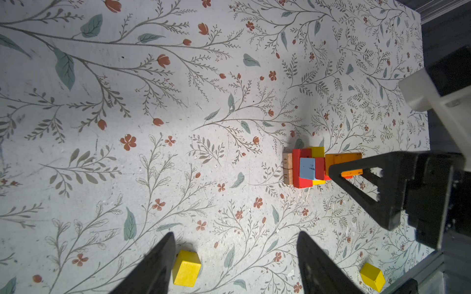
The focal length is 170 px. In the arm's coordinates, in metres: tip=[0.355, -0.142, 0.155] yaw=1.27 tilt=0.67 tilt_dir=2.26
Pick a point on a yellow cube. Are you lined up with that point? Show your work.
Yellow cube: at (187, 266)
Spot straight below the gripper: (192, 195)
Error right in the picture ≈ -0.009 m
Error up in the picture ≈ -0.072 m
Picture right, in the arm's axes = (cos(yaw), sin(yaw)) = (cos(1.27), sin(1.27)) = (0.296, 0.955)
Picture up, in the arm's axes = (-sin(yaw), cos(yaw)) = (-0.955, 0.296)
Move = error right * picture right + error up * picture up = -0.009 * (0.296, 0.955) + (-0.072) * (-0.955, 0.296) = (0.066, -0.030) m
Goal = tip + move = (0.355, -0.142) + (0.066, -0.030) = (0.421, -0.172) m
Distance to move = sqrt(0.066^2 + (-0.030)^2) = 0.072 m
Lined up (within 0.02 m)? 0.072 >= 0.02, so no
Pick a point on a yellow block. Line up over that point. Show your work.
Yellow block: at (372, 274)
Spot straight below the gripper: (192, 195)
Error right in the picture ≈ 0.374 m
Error up in the picture ≈ -0.183 m
Picture right, in the arm's axes = (cos(yaw), sin(yaw)) = (cos(1.27), sin(1.27)) = (0.296, 0.955)
Picture up, in the arm's axes = (-sin(yaw), cos(yaw)) = (-0.955, 0.296)
Move = error right * picture right + error up * picture up = 0.374 * (0.296, 0.955) + (-0.183) * (-0.955, 0.296) = (0.285, 0.303) m
Goal = tip + move = (0.355, -0.142) + (0.285, 0.303) = (0.640, 0.161) m
Distance to move = sqrt(0.285^2 + 0.303^2) = 0.416 m
Lined up already (within 0.02 m)? 0.416 >= 0.02, so no
